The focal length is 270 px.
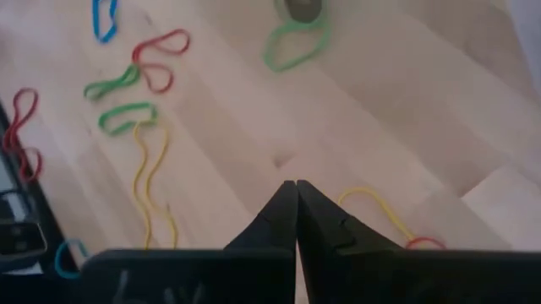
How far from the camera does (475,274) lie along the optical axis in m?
0.035

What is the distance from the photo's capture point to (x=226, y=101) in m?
0.285

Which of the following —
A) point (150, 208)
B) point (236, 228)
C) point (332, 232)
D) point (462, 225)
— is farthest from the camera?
point (150, 208)

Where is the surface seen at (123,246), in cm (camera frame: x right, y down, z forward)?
(-14.9, 9.9, 28.2)

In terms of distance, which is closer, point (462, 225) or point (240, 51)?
point (462, 225)

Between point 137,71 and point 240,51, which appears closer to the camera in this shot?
point 240,51

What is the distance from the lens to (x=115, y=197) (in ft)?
0.972

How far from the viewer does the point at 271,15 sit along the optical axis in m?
0.292

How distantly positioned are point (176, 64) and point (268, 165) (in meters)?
0.160

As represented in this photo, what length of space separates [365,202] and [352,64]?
0.127 m

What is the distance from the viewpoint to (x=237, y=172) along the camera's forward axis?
26.6 centimetres

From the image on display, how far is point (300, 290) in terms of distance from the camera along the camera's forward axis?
230 millimetres

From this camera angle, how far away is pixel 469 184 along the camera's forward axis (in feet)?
0.702

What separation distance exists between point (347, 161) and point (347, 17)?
0.471ft

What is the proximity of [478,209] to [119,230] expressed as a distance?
1.078 feet

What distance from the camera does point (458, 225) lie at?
0.690 feet

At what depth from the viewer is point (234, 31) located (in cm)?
29.9

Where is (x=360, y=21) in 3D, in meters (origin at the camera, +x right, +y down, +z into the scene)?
(0.089, -0.124, 0.265)

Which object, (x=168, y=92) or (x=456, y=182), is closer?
(x=456, y=182)

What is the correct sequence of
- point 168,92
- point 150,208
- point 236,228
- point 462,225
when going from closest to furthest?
1. point 462,225
2. point 236,228
3. point 150,208
4. point 168,92

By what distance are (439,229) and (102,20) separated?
0.441 m

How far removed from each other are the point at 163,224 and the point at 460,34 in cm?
32.6

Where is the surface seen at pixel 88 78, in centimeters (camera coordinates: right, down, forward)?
(-22.5, -8.8, 34.1)
